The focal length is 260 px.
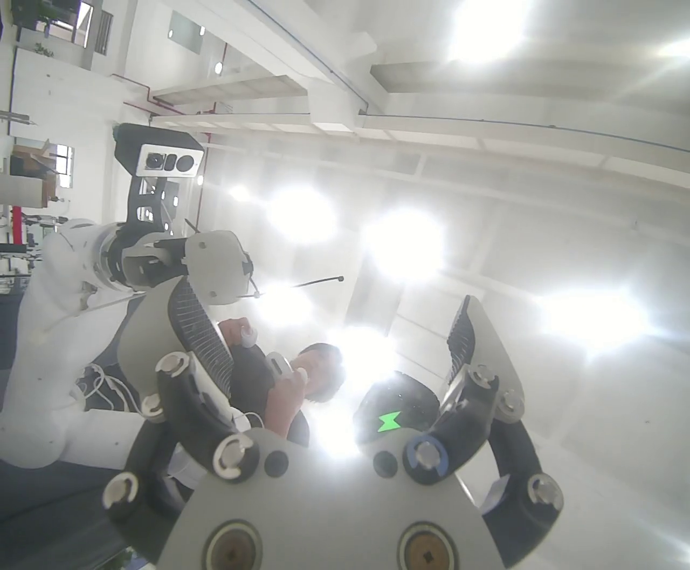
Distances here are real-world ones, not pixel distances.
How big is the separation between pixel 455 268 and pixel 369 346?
2.525 meters

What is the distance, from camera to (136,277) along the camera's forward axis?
0.214 m

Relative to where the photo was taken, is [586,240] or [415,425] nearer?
[415,425]

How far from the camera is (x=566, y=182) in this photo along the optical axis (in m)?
3.827

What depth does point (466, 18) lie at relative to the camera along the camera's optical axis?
10.502ft

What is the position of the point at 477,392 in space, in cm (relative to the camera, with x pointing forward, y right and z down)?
(7.9, 4.4, 3.4)

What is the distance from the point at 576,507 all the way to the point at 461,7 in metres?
6.499

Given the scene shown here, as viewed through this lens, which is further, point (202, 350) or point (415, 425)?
point (415, 425)

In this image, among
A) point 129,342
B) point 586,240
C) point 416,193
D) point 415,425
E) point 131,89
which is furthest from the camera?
point 131,89

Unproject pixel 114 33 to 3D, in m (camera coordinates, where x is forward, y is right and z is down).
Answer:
(4.958, -4.864, -5.524)

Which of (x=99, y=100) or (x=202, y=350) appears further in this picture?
(x=99, y=100)

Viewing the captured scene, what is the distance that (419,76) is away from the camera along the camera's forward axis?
13.821ft

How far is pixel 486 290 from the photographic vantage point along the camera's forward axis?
15.107ft

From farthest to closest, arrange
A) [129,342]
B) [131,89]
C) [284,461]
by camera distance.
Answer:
1. [131,89]
2. [129,342]
3. [284,461]

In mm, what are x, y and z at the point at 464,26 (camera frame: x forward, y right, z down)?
(3286, 1799, -3574)

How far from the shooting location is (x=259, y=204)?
277.61 inches

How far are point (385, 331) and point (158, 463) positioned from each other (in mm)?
5899

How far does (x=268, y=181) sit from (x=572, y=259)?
6691mm

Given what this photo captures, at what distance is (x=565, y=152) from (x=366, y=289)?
4.040m

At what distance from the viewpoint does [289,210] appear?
6632mm

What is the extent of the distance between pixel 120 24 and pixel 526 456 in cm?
888.0

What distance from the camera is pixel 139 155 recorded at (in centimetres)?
19.7

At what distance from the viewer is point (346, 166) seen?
5.868 m
